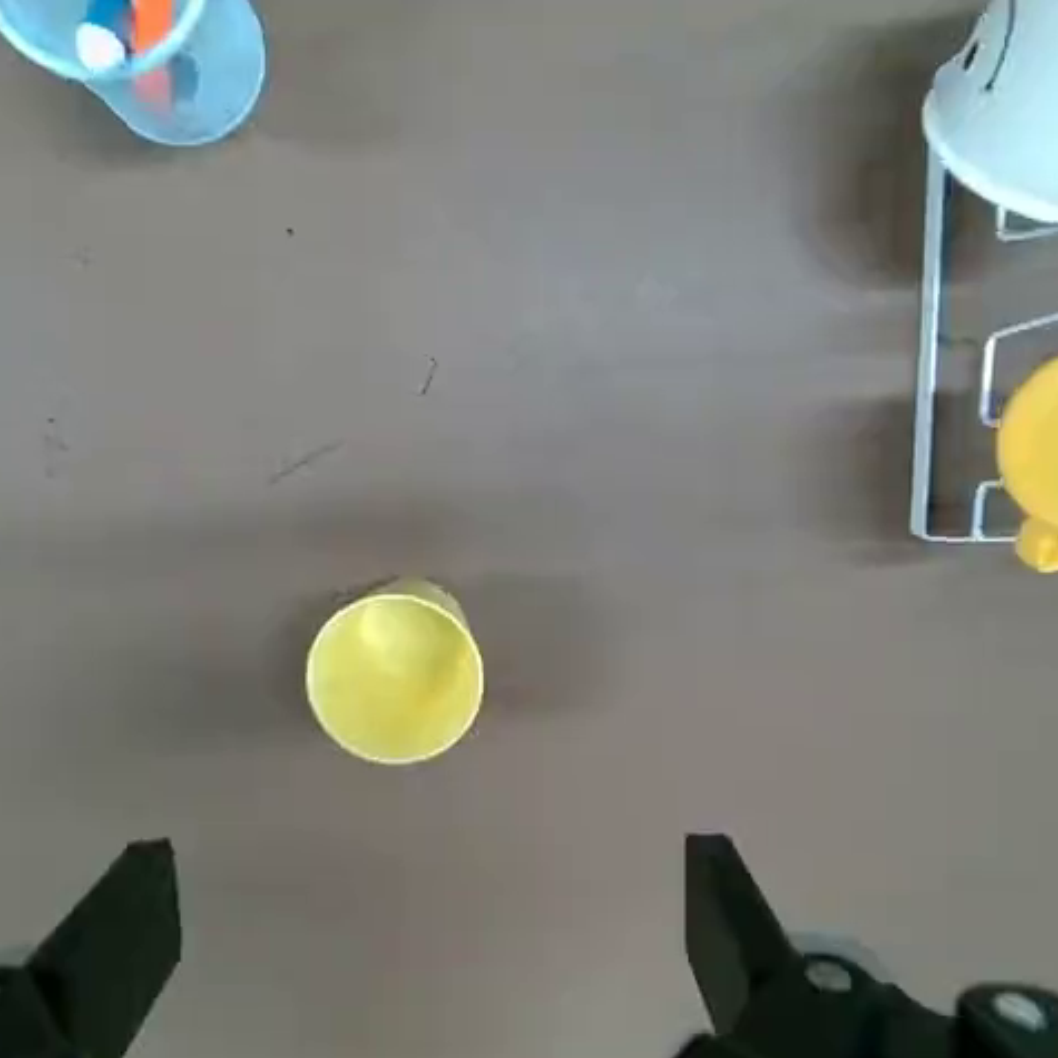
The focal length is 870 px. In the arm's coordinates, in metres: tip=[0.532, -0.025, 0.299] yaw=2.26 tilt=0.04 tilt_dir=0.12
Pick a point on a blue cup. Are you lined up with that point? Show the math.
Blue cup: pixel (212, 50)
Going straight down, the gripper lands at: (482, 562)
Error right in the picture ≈ -0.106 m
Error up in the picture ≈ 0.225 m
Picture right, in the arm's axes = (cos(yaw), sin(yaw)) = (cos(2.26), sin(2.26)) = (-0.636, 0.772)
Picture up, in the arm's axes = (-sin(yaw), cos(yaw)) = (-0.772, -0.636)
Move = error right × picture right + error up × picture up = -0.106 × (-0.636, 0.772) + 0.225 × (-0.772, -0.636) = (-0.106, -0.225) m
New position = tip + move = (0.532, -0.025) + (-0.106, -0.225) = (0.426, -0.250) m
Length of the move = √((-0.106)² + (-0.225)²) = 0.249 m
Lined up (within 0.02 m)? 0.249 ≥ 0.02, so no
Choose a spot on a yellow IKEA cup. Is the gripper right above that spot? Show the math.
Yellow IKEA cup: pixel (397, 662)
Going straight down, the gripper lands at: (482, 562)
Error right in the picture ≈ -0.040 m
Error up in the picture ≈ -0.042 m
Picture right, in the arm's axes = (cos(yaw), sin(yaw)) = (cos(2.26), sin(2.26)) = (-0.636, 0.772)
Picture up, in the arm's axes = (-sin(yaw), cos(yaw)) = (-0.772, -0.636)
Move = error right × picture right + error up × picture up = -0.040 × (-0.636, 0.772) + (-0.042) × (-0.772, -0.636) = (0.058, -0.004) m
New position = tip + move = (0.532, -0.025) + (0.058, -0.004) = (0.590, -0.029) m
Length of the move = √(0.058² + (-0.004)²) = 0.058 m
Lined up (within 0.02 m)? 0.058 ≥ 0.02, so no
